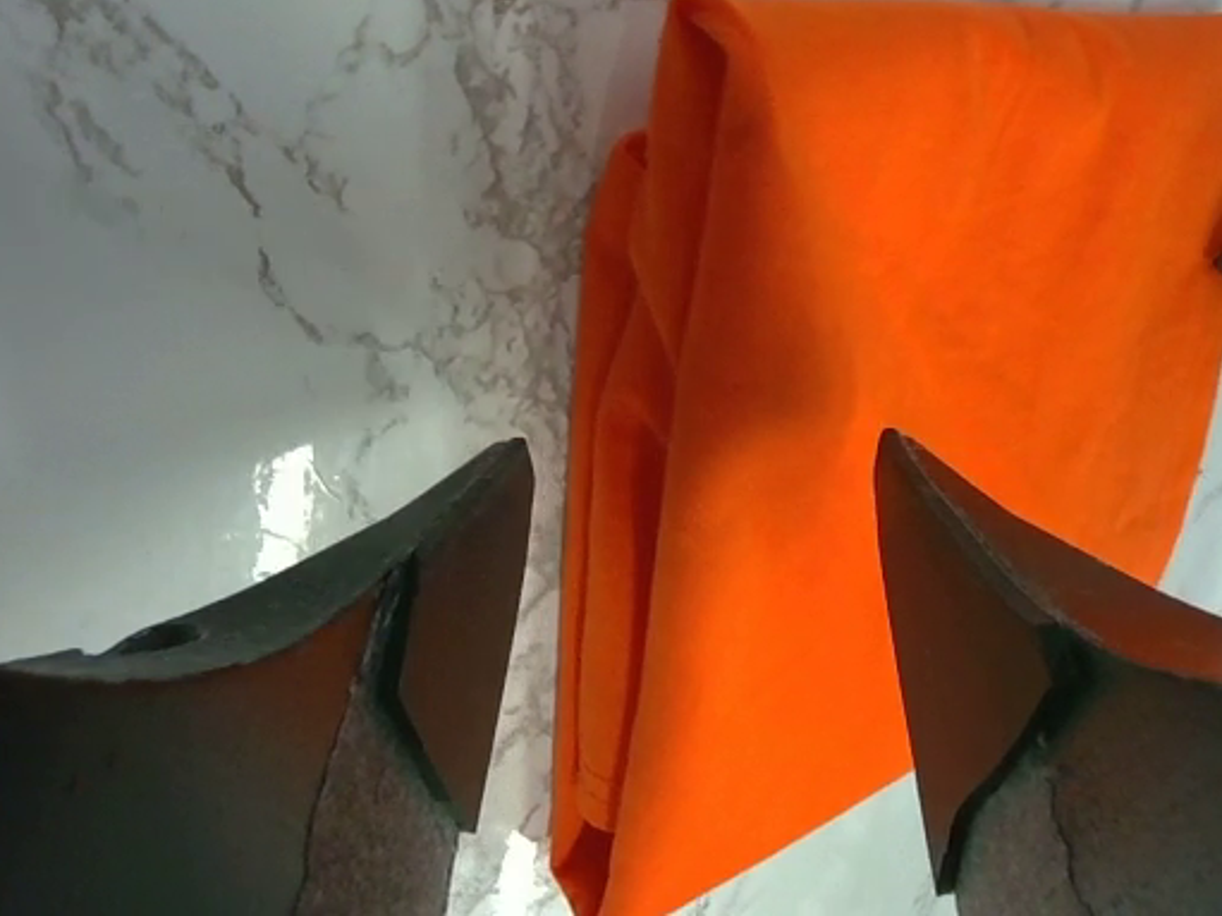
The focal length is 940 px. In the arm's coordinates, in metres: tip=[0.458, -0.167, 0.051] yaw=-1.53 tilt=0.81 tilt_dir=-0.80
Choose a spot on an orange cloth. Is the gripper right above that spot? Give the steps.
Orange cloth: pixel (931, 221)
Spot straight below the gripper: (614, 410)
Gap right in the image: about 0.065 m
Gap up in the image: about 0.027 m
Image right, in the arm's axes = (cos(yaw), sin(yaw)) = (cos(-1.53), sin(-1.53)) = (0.041, -0.999)
Image up, in the arm's axes = (-sin(yaw), cos(yaw)) = (0.999, 0.041)
Move = gap right * image right + gap up * image up = 0.065 * (0.041, -0.999) + 0.027 * (0.999, 0.041) = (0.030, -0.064) m
Target = tip + move = (0.458, -0.167) + (0.030, -0.064) = (0.488, -0.231) m
Length of the move = sqrt(0.030^2 + (-0.064)^2) = 0.071 m
Lined up (within 0.02 m)? 0.071 >= 0.02, so no
